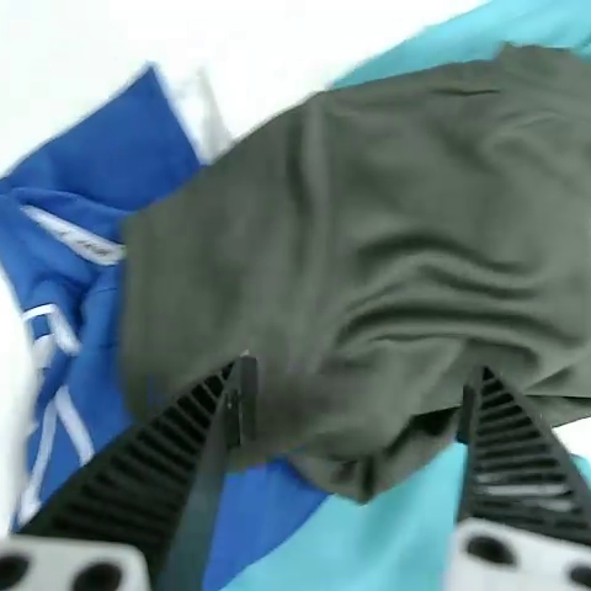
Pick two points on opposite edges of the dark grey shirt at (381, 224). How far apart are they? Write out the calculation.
Physical size: about 16.9 cm
Endpoints: (375, 494), (385, 79)
Apparent size = sqrt((385 - 375)^2 + (494 - 79)^2) = 415 px
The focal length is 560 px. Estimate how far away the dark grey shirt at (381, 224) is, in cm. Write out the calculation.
Distance from the camera = focal length * physical size / apparent size = 560 * 16.9 / 415 = 22.8 cm
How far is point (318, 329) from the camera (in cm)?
23.0
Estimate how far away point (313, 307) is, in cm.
22.9
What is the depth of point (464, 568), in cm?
7.0
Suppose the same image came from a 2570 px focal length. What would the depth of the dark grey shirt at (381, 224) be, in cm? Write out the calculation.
Distance from the camera = focal length * physical size / apparent size = 2570 * 16.9 / 415 = 104.7 cm
